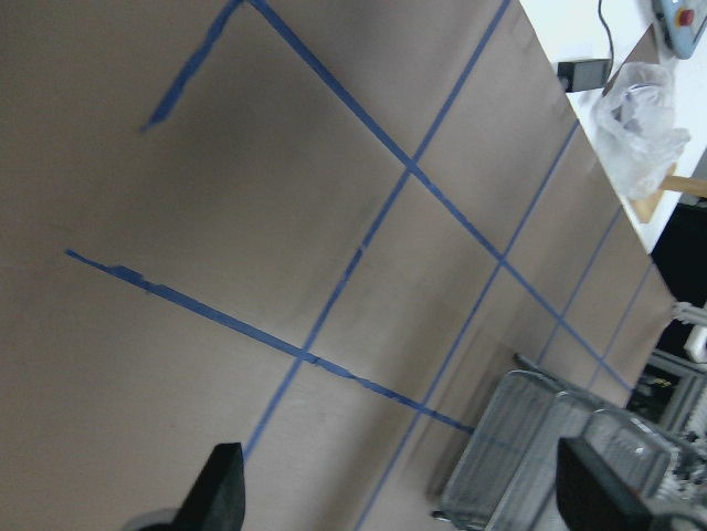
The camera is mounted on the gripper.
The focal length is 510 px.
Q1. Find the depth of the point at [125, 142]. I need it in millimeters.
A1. 379 millimeters

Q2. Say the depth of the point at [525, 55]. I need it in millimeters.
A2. 560 millimeters

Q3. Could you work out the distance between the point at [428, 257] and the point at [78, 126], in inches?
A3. 13.3 inches

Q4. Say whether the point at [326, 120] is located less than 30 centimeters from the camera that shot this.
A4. no

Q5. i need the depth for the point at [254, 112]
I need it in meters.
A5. 0.423 meters

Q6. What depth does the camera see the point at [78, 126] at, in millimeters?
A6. 363 millimeters

